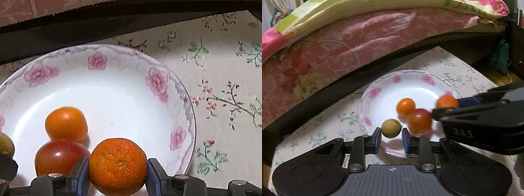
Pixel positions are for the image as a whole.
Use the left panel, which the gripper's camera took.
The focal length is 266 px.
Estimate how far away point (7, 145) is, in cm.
16.9
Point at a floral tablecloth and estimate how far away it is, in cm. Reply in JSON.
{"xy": [255, 105], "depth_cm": 22.5}
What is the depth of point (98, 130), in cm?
22.4
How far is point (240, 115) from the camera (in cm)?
22.1
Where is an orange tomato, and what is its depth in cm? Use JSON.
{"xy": [66, 124], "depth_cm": 20.0}
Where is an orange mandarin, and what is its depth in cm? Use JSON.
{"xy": [117, 167], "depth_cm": 12.8}
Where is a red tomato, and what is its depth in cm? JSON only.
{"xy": [60, 156], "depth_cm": 16.9}
